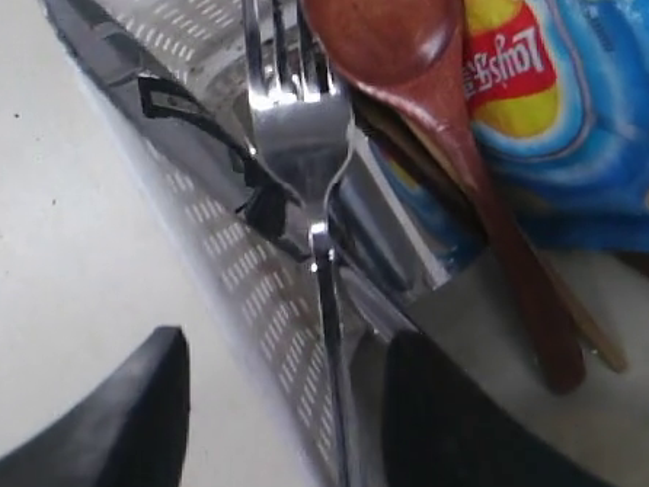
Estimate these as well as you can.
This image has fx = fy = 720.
How much distance separates the camera from the fork @ (x=297, y=128)?
[A] 0.184 m
[B] 0.129 m
[C] 0.090 m
A
What's the camera depth reading for point (x=566, y=473)?
[A] 0.045 m
[B] 0.080 m
B
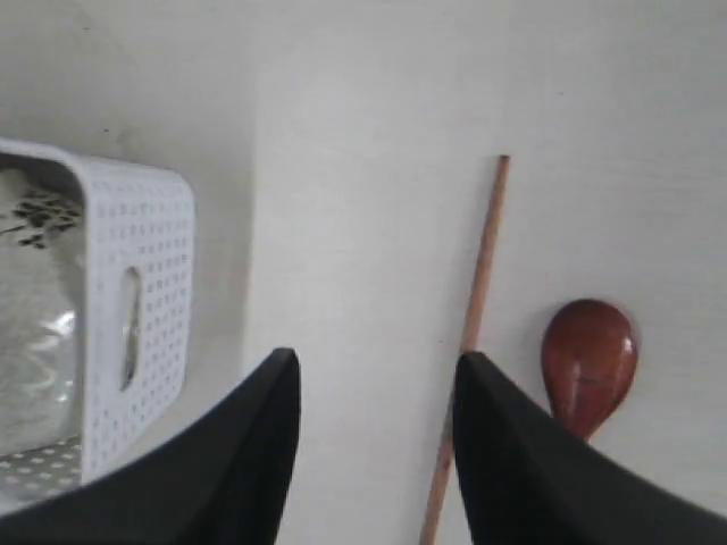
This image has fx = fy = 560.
How much distance separates the camera from the chopstick @ (x=477, y=307)?
[A] 0.262 m
[B] 0.147 m
[C] 0.082 m
A
What's the camera depth reading for point (x=437, y=102)?
[A] 0.251 m
[B] 0.995 m
[C] 0.499 m
[D] 1.983 m
A
